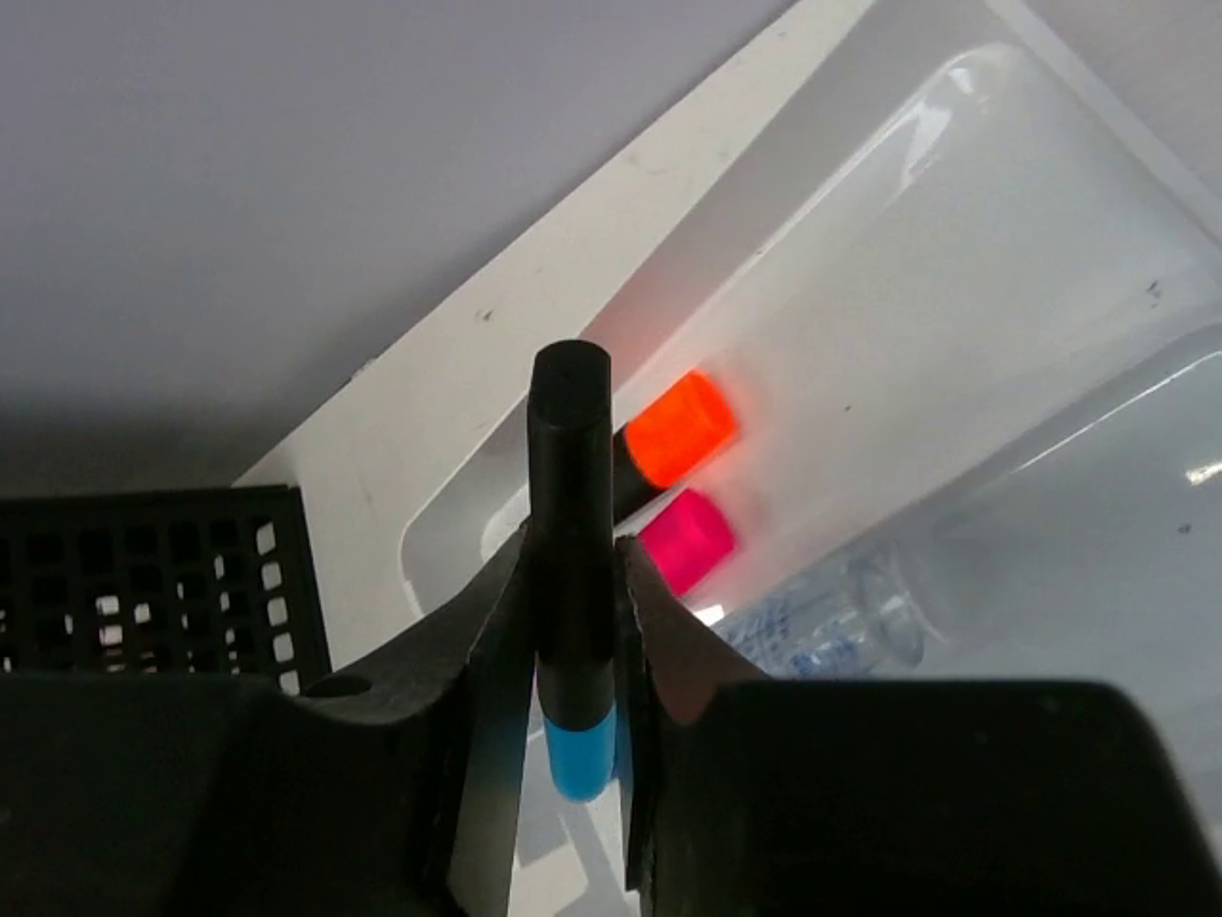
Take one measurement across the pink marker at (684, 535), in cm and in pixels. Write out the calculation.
Actual size ~ 2.5 cm
Edge pixels: (663, 511), (714, 570)
Size in the image = sqrt((714 - 663)**2 + (570 - 511)**2) = 78 px
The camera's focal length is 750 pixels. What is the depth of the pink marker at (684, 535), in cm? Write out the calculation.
Distance from the camera = focal length * actual size / size in the image = 750 * 2.5 / 78 = 24.0 cm
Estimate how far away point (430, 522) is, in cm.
30.1
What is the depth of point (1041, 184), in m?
0.179
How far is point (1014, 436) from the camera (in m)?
0.185
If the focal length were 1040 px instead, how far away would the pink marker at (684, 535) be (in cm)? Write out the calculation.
Distance from the camera = focal length * actual size / size in the image = 1040 * 2.5 / 78 = 33.3 cm
